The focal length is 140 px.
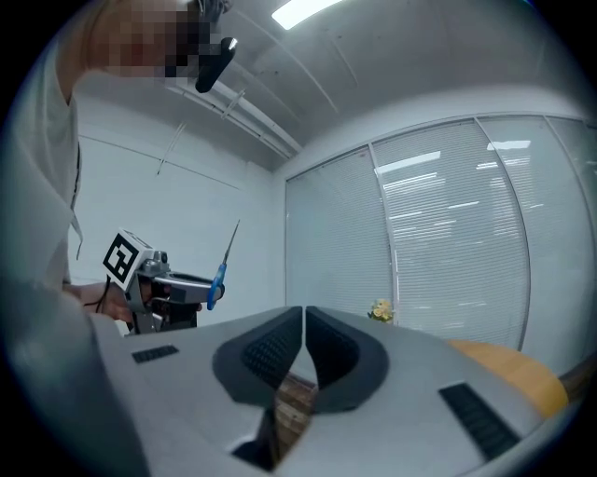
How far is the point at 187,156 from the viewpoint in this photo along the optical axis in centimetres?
114.7

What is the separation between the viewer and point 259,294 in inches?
57.07

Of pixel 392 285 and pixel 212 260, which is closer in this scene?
pixel 392 285

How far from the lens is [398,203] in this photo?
0.93 metres

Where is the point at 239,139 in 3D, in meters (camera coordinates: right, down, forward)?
(-0.855, -1.382, 1.657)

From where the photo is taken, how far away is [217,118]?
1.45 m

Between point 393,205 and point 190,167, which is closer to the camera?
point 393,205

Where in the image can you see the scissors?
(220,271)

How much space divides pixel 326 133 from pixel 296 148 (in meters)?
0.42

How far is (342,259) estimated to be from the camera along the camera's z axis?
1.15 m

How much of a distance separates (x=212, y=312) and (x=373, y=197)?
5.718ft

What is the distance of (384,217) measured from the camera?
995 millimetres

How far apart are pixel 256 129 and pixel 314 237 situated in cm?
138.3

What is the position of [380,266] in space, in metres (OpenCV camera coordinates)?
(0.600, 0.222, 0.964)

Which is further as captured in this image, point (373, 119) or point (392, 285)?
point (373, 119)

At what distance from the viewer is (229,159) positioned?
151.6 centimetres

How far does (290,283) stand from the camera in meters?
1.44

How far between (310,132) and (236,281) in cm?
203.7
